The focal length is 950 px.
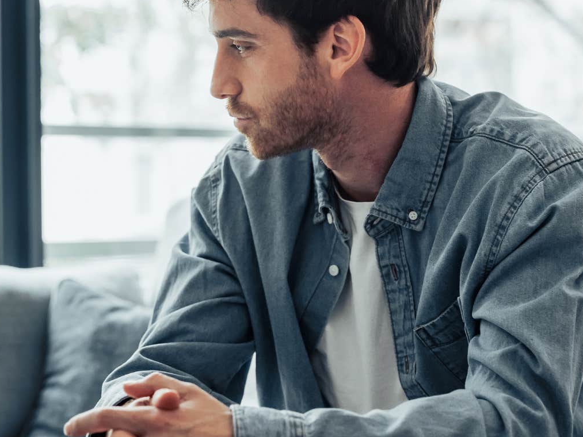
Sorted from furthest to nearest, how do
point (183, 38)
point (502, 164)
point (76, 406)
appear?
point (183, 38) > point (76, 406) > point (502, 164)

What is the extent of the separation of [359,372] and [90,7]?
5.31 ft

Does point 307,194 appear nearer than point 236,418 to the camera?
No

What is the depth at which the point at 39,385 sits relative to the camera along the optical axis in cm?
197

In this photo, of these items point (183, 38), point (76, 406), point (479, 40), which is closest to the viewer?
point (76, 406)

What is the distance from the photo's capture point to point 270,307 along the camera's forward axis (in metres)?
1.37

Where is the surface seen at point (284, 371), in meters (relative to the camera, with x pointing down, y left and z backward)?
(0.22, 0.01, -1.38)

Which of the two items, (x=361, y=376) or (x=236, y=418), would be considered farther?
(x=361, y=376)

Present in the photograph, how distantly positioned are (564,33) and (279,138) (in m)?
2.68

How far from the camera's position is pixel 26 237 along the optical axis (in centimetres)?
239

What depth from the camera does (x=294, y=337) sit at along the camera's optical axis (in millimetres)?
1350

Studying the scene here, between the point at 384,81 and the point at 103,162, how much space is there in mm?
1507

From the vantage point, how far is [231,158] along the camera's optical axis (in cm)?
147

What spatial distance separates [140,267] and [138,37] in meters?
0.69

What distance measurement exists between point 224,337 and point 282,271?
0.13m

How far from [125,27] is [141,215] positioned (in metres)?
0.56

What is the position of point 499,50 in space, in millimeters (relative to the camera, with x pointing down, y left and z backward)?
(-629, -772, -3606)

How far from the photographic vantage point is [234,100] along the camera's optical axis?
135 centimetres

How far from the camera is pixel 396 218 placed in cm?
130

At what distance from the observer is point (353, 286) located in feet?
4.45

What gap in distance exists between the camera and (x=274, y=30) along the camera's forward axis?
132 cm

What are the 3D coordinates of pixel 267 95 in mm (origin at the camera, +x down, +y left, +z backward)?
(-173, 33, -1328)
